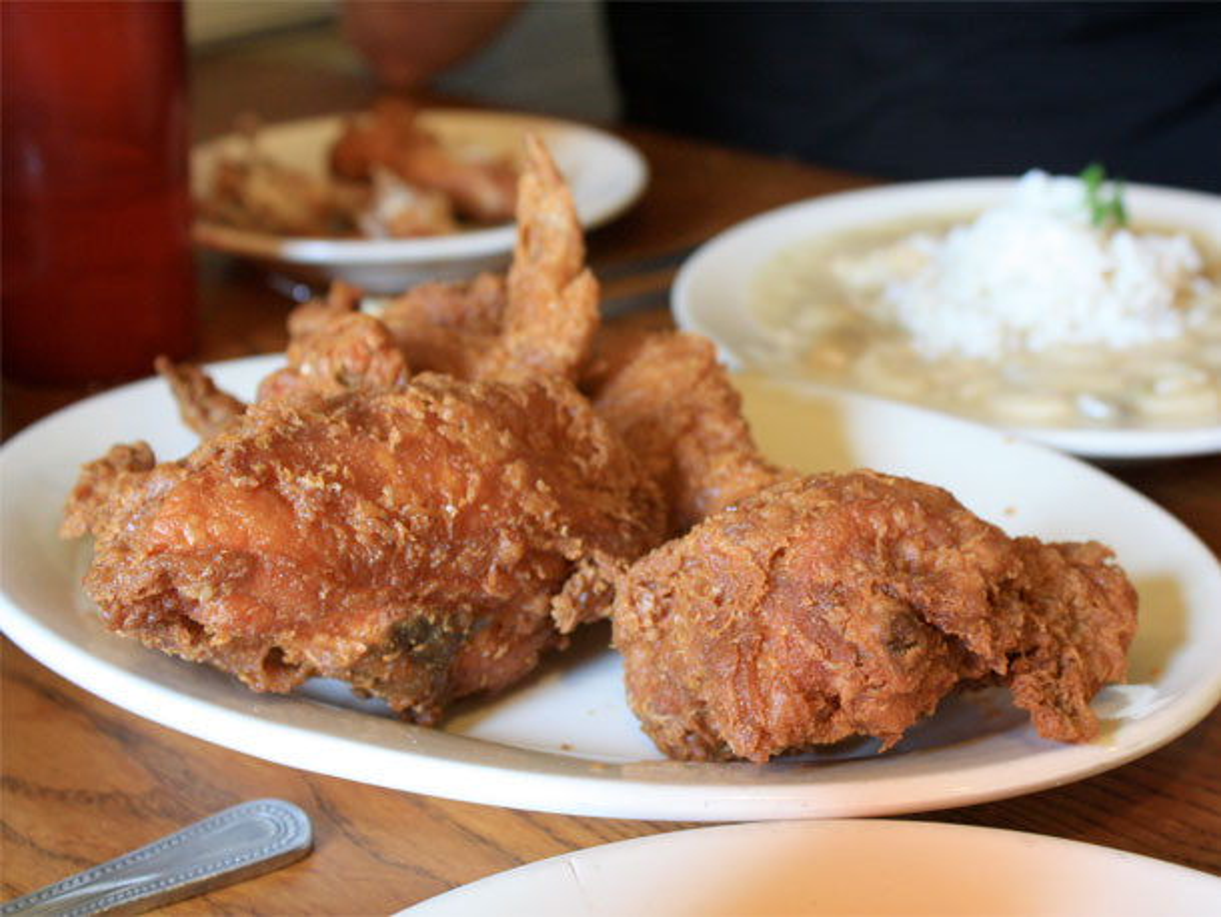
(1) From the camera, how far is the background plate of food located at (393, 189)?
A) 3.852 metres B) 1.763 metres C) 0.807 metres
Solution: C
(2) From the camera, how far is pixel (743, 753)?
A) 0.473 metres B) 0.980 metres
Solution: A
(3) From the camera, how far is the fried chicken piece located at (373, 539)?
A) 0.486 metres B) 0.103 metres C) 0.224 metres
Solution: A
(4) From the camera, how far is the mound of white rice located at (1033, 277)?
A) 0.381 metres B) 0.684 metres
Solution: B
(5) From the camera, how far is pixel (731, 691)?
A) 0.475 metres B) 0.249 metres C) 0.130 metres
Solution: A
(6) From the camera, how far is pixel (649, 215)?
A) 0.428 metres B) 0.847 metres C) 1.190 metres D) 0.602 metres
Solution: B
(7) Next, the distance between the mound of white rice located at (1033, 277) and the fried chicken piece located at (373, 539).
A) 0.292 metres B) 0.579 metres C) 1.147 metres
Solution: A
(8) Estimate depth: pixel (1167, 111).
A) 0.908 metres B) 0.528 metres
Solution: A
